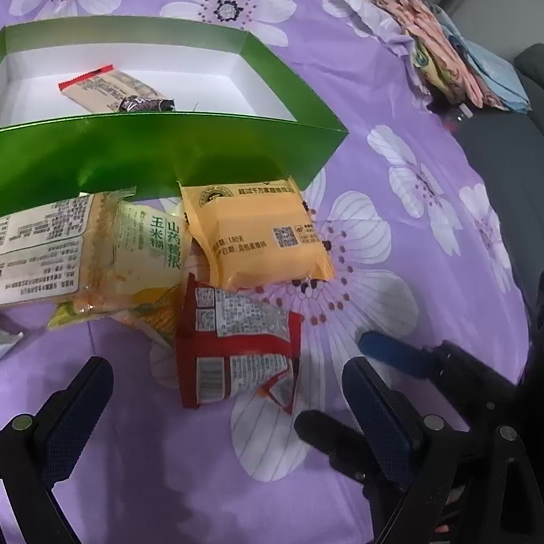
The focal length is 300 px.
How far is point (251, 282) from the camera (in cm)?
17.1
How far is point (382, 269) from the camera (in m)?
0.237
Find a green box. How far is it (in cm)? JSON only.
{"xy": [134, 161], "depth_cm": 15.5}
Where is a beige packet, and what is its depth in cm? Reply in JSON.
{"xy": [22, 254], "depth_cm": 11.4}
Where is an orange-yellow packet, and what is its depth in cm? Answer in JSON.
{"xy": [255, 234], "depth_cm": 17.0}
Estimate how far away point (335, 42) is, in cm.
41.2
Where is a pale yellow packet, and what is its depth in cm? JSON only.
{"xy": [144, 254], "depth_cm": 14.3}
